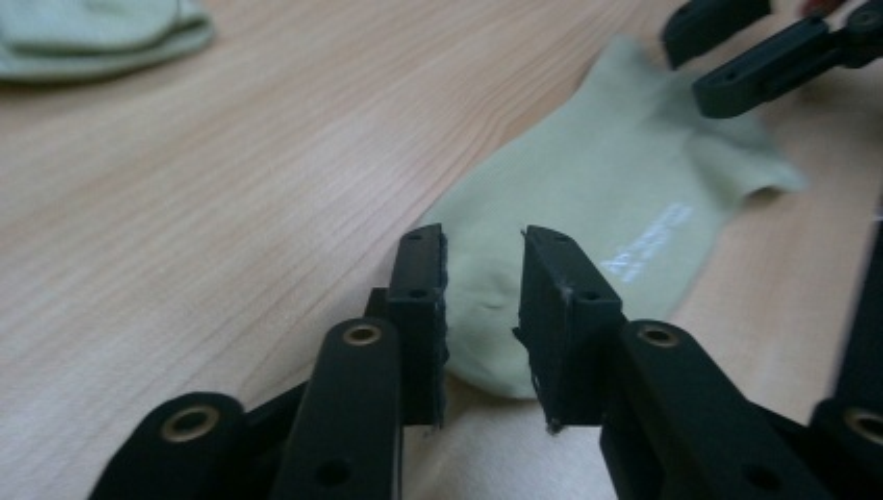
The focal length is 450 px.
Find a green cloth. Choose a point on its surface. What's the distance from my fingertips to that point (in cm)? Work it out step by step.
Where the fingertips would meet: pixel (480, 280), depth: about 11.4 cm
Green cloth: pixel (629, 173), depth: about 17.0 cm
Forward = object depth - fingertip depth = 17.0 - 11.4 = 5.6 cm
Right of the fingertips: about 6.1 cm
Down from the fingertips: about -3.6 cm
Distance = sqrt(forward^2 + right^2 + down^2) = sqrt(5.6^2 + 6.1^2 + (-3.6)^2) = 9.0 cm
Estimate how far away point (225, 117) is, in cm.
15.2
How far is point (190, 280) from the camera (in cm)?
12.1
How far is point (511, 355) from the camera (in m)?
0.114
